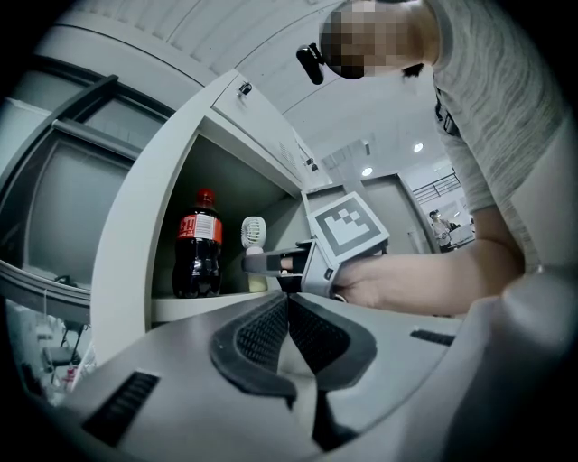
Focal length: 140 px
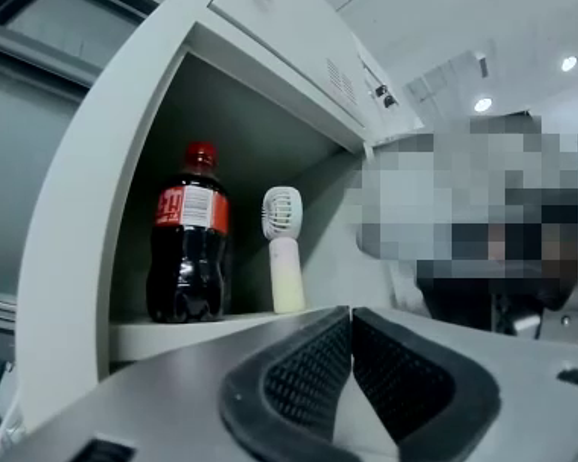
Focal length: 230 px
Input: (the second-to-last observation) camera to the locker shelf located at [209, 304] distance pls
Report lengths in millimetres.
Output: 124 mm
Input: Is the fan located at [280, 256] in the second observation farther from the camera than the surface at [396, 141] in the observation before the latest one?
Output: Nope
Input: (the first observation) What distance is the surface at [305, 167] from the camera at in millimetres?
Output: 445 mm
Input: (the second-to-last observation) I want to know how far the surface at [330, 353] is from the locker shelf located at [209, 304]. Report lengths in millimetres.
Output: 127 mm
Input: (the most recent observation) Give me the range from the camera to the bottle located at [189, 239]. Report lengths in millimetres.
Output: 175 mm
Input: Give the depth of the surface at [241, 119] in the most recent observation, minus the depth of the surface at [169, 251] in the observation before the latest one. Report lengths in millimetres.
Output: -85 mm
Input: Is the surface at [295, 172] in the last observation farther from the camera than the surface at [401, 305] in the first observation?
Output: Yep
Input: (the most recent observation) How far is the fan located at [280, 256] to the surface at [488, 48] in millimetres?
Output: 3067 mm
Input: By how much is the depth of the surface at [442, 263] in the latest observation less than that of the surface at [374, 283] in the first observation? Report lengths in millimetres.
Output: 27 mm
